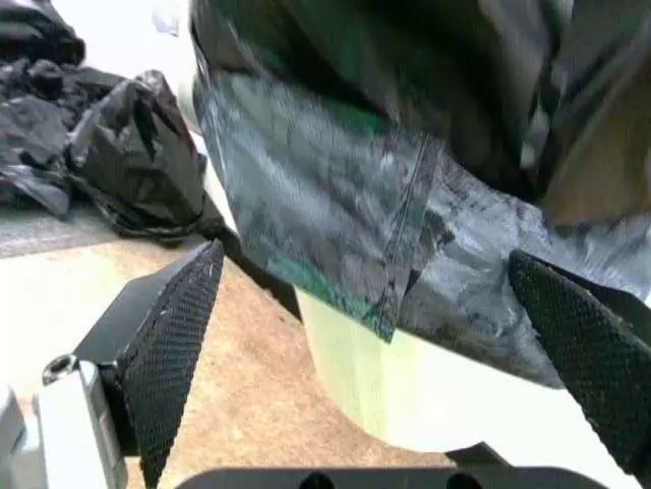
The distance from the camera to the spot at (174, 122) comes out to 760 mm.
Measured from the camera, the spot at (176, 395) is 86 mm away.
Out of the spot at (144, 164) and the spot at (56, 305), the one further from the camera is the spot at (144, 164).
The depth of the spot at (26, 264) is 549 mm.
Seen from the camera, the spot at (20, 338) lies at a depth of 440 mm.
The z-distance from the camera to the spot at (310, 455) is 457 mm.
